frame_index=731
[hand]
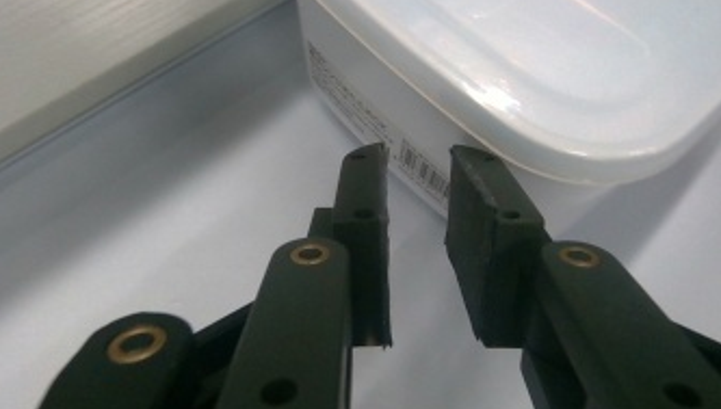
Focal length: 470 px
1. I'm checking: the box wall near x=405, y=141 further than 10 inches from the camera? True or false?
false
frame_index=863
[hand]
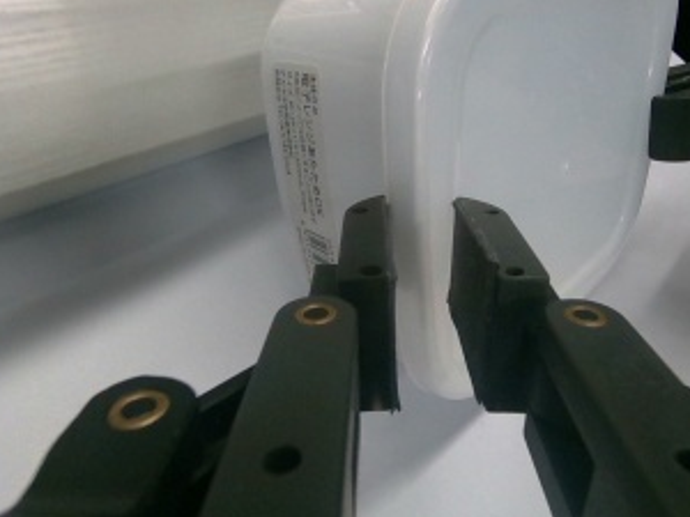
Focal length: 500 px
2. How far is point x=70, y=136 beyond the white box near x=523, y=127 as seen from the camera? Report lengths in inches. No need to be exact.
roughly 1 inch
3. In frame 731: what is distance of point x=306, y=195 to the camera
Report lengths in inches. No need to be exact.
roughly 6 inches
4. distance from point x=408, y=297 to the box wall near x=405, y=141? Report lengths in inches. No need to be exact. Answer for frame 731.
roughly 2 inches
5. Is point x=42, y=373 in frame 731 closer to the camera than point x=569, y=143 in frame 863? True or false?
true
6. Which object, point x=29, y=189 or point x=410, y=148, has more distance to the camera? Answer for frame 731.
point x=29, y=189
